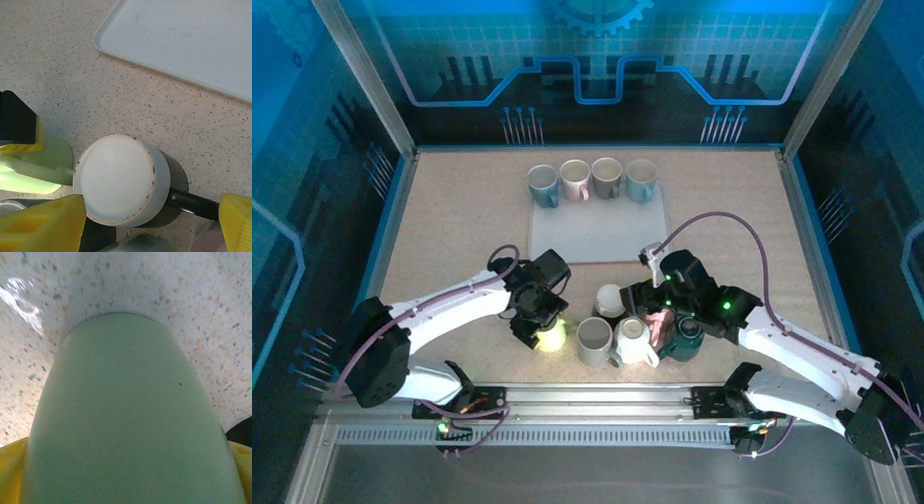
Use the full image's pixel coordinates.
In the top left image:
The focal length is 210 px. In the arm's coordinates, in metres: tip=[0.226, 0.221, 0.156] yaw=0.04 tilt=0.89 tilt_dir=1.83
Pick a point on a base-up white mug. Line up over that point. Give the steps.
Base-up white mug: at (119, 178)
Spot straight below the gripper: (179, 209)
Offset right in the image ≈ -0.036 m
Offset up in the image ≈ 0.020 m
Image right, in the arm's axes = (cos(yaw), sin(yaw)) = (cos(0.04), sin(0.04)) = (0.999, 0.040)
Image up, in the arm's axes = (-sin(yaw), cos(yaw)) = (-0.040, 0.999)
Move = offset right * image right + offset up * image up = -0.036 * (0.999, 0.040) + 0.020 * (-0.040, 0.999) = (-0.037, 0.019) m
Goal = tip + move = (0.226, 0.221) + (-0.037, 0.019) = (0.189, 0.240) m
Distance to move = sqrt((-0.037)^2 + 0.019^2) = 0.042 m
Already lined up (within 0.02 m)? 0.042 >= 0.02, so no
